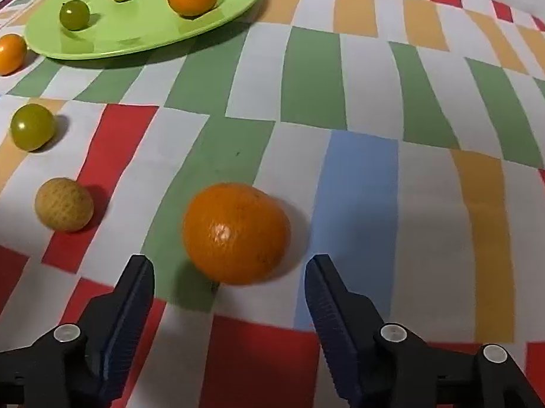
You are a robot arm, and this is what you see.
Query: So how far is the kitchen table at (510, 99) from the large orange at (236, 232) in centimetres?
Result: 23.5 centimetres.
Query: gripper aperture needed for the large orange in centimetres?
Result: 4.0 centimetres.
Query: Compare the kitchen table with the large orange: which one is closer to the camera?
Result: The large orange.
